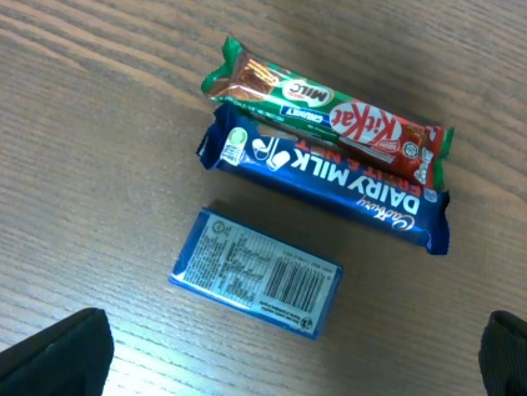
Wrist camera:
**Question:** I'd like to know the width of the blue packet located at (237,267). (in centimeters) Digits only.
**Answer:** 3.6

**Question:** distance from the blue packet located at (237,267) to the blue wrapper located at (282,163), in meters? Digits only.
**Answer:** 0.058

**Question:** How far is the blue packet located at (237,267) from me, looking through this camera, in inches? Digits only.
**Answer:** 7.6

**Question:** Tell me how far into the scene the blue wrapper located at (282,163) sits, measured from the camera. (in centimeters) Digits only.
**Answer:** 21.2

